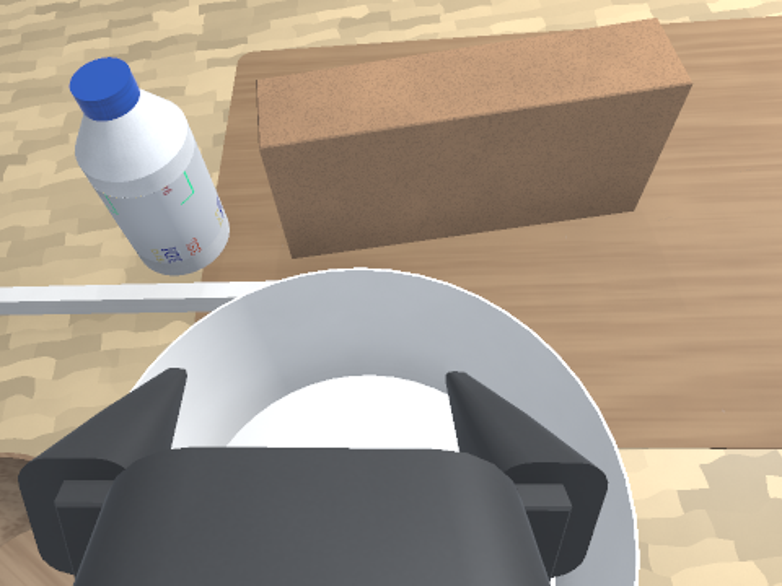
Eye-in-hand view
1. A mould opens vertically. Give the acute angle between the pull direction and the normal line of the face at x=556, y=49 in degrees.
0 degrees
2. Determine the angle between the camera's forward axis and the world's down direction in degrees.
30 degrees
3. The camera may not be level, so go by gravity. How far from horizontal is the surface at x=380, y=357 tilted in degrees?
84 degrees
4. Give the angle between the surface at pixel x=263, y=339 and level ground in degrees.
85 degrees
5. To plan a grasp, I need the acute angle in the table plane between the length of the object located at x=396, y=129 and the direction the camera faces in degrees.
86 degrees
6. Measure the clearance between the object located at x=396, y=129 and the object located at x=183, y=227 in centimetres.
4 cm
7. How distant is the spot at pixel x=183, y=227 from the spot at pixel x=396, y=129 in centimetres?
14 cm
